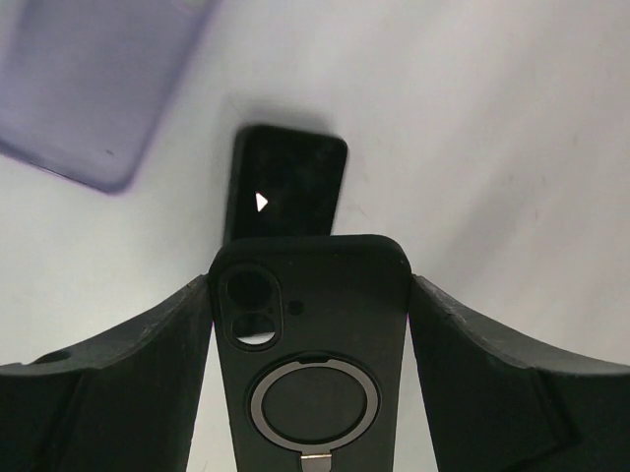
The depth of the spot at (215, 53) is 21.6cm.
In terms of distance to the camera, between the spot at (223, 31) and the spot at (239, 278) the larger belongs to the spot at (223, 31).
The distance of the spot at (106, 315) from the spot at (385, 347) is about 17.8cm.
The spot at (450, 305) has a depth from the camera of 10.9cm.
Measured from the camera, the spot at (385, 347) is 14.8cm away.
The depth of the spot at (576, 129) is 35.9cm.
